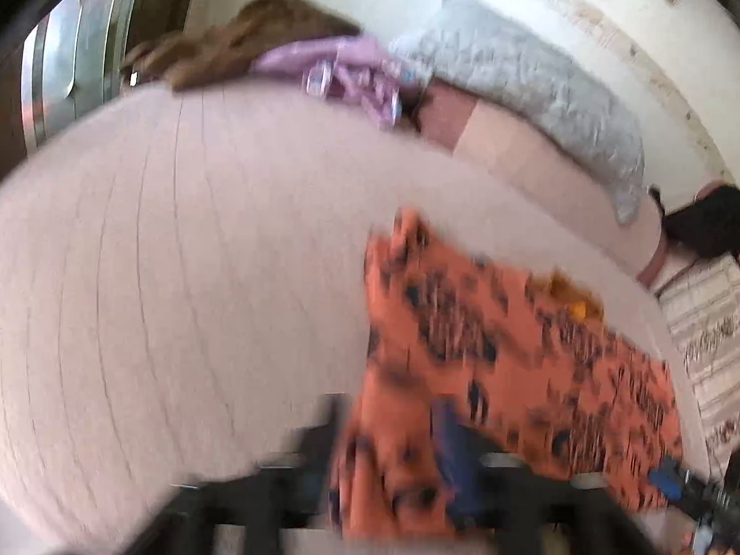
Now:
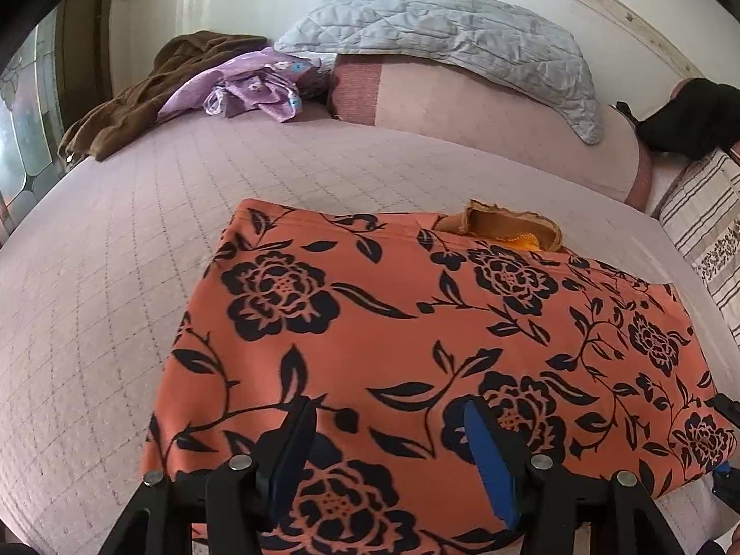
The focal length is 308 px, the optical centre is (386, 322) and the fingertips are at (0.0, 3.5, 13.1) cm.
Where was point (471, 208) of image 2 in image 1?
[554, 274]
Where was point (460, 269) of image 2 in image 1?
[551, 326]
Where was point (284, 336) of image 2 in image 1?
[465, 364]
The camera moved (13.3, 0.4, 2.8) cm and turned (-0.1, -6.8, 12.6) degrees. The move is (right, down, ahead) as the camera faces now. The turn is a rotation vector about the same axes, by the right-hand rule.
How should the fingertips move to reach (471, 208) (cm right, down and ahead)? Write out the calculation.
Match in image 1: (554, 274)
Lens distortion: too large to triangulate
Estimated depth: about 26.1 cm
Right of the camera: about 7.7 cm
Down from the camera: about -10.5 cm
Offset = (right, down, depth) - fingertips = (7.7, -10.5, 26.1) - (0.0, 3.5, 13.1) = (7.7, -14.0, 13.0) cm
Between the fingers? no
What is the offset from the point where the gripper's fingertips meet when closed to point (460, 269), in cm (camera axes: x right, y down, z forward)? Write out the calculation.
Match in image 1: (551, 326)
Lens distortion: too large to triangulate
Estimated depth: about 21.7 cm
Right of the camera: about 5.3 cm
Down from the camera: about -3.9 cm
Offset = (right, down, depth) - fingertips = (5.3, -3.9, 21.7) - (0.0, 3.5, 13.1) = (5.3, -7.4, 8.6) cm
Between the fingers? no
